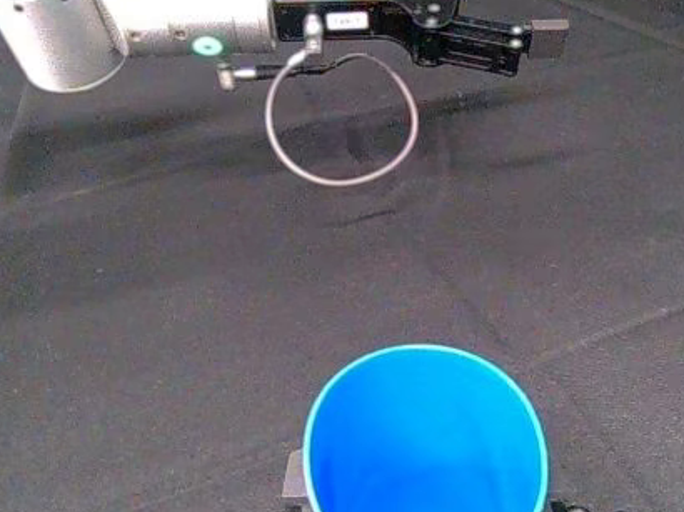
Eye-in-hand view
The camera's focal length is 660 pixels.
point column 34, row 491 vs point column 357, row 259 nearer: point column 34, row 491
point column 659, row 137 depth (from camera): 41.9 cm
range point column 499, row 37 to point column 379, row 97: 21.1 cm
camera-nearest of point column 379, row 97 and point column 499, row 37: point column 499, row 37
Distance (point column 449, row 257, point column 34, row 491): 21.8 cm
less depth (point column 391, row 369 vs point column 449, row 257): point column 391, row 369
Distance (point column 391, row 369, point column 659, row 137): 33.1 cm
